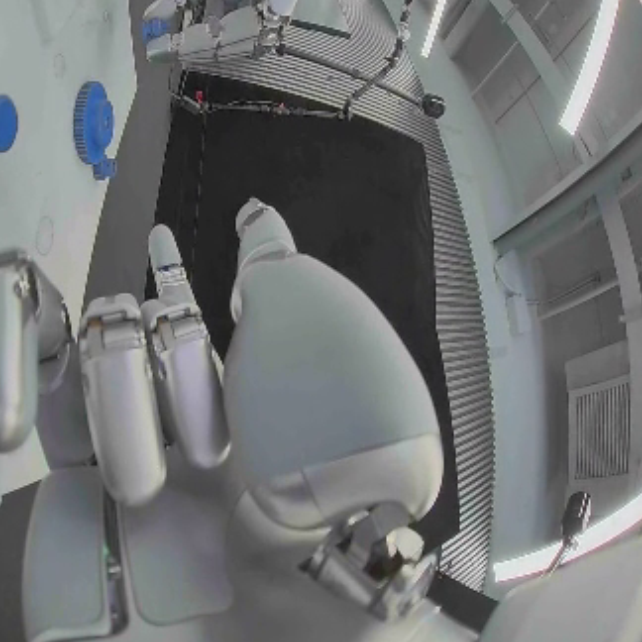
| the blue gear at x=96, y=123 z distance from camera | 13.9 centimetres |
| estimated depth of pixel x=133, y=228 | 36.2 centimetres |
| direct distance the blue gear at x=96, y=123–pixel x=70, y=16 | 7.9 centimetres |
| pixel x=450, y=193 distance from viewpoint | 171.6 centimetres |
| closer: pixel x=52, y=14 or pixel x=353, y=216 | pixel x=52, y=14 |
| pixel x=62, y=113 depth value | 10.3 centimetres |
